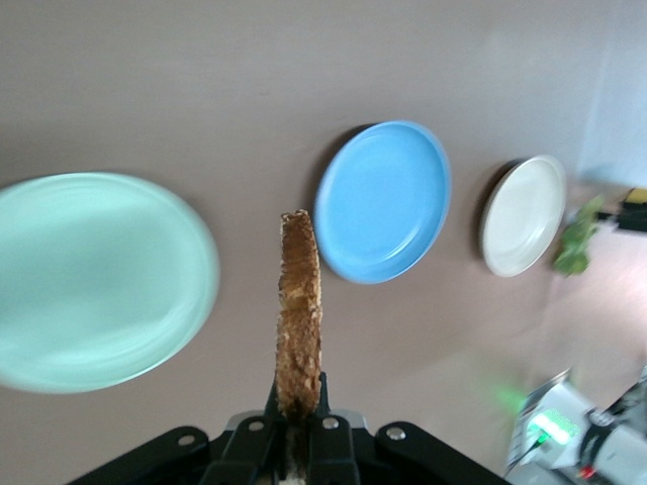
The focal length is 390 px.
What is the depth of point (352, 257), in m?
0.488
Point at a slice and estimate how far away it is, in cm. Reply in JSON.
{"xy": [299, 318], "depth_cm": 12.7}
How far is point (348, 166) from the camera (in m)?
0.448
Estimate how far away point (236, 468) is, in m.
0.090
